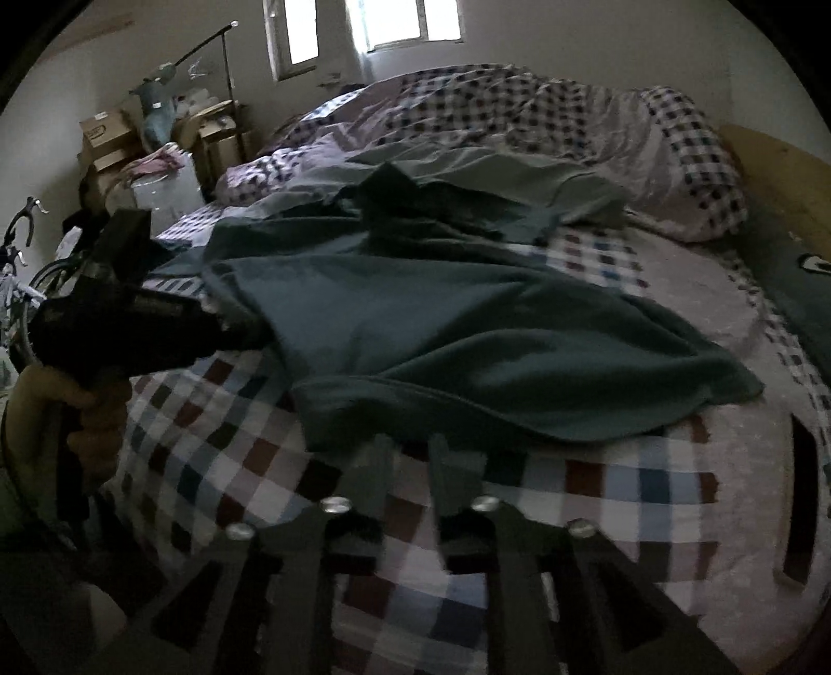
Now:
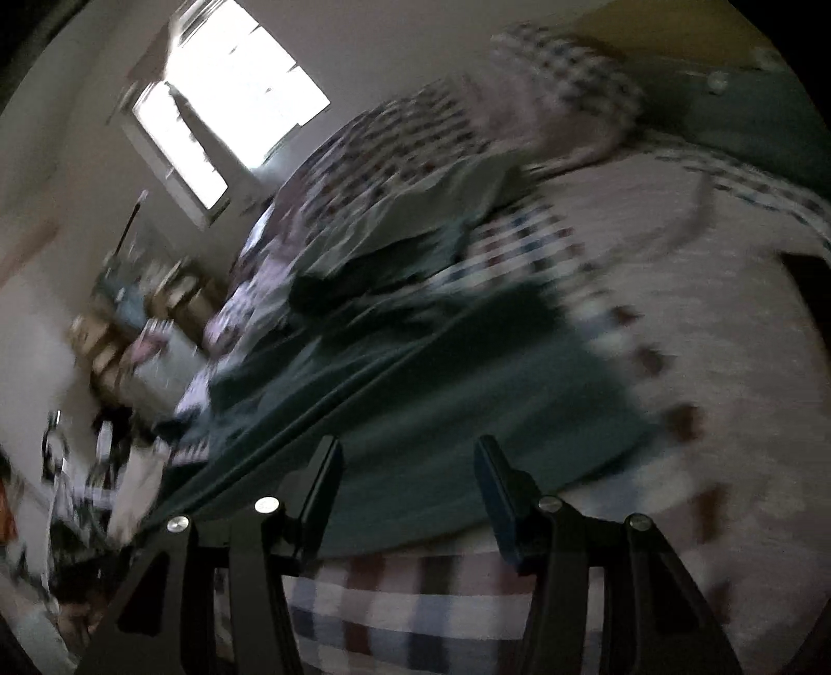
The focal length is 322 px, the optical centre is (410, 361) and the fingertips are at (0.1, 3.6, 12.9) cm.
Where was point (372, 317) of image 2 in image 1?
[454, 248]
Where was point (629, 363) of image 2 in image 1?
[681, 417]
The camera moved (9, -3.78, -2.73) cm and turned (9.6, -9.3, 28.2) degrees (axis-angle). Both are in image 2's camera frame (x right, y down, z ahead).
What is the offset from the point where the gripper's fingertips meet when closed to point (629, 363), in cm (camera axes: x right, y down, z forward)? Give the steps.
In image 1: (681, 417)
Lens distortion: too large to triangulate
Depth ≈ 15.5 cm
Right of the camera ≈ 12.7 cm
Down from the camera ≈ 0.1 cm
From the fingertips = (right, down, depth) − fingertips = (12.7, 0.1, 15.5) − (0.1, 3.6, 12.9) = (12.6, -3.5, 2.6) cm
Is that point where the fingertips would close? no
